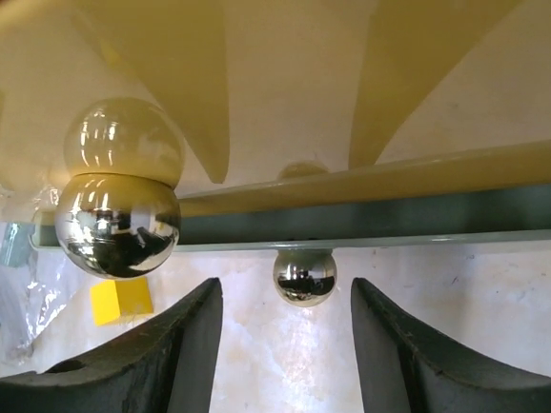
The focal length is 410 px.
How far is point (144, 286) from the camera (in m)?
0.264
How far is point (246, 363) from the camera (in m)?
0.226
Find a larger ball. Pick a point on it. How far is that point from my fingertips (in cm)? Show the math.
Where the fingertips would meet: pixel (286, 288), depth ≈ 14.9 cm
Larger ball: pixel (116, 221), depth ≈ 7.6 cm
Forward = object depth − fingertip depth = 7.6 − 14.9 = -7.3 cm
Right of the fingertips ≈ -2.9 cm
Down from the fingertips ≈ -2.2 cm
Total distance = √(forward² + right² + down²) = √((-7.3)² + (-2.9)² + (-2.2)²) = 8.2 cm
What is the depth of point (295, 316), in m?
0.213
